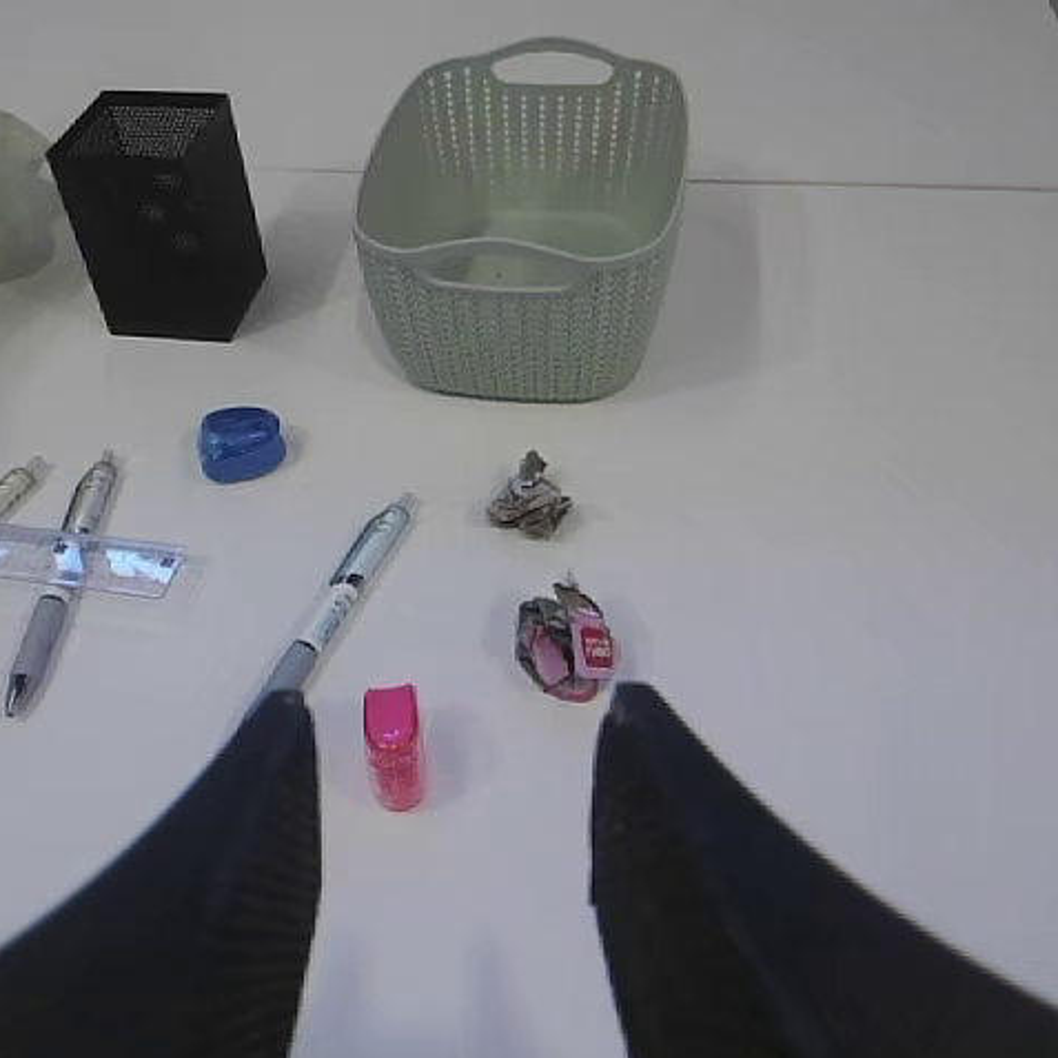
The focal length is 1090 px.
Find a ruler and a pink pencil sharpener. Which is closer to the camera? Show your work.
Ruler: pixel (14, 553), depth ≈ 48.9 cm
Pink pencil sharpener: pixel (393, 719), depth ≈ 37.4 cm
Depths: 37.4 < 48.9
Answer: pink pencil sharpener
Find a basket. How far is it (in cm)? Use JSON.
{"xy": [515, 205], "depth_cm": 67.3}
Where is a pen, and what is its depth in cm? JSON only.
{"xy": [7, 493], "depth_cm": 51.3}
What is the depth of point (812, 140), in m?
0.718
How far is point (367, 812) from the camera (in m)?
0.391
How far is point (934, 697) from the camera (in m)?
0.410
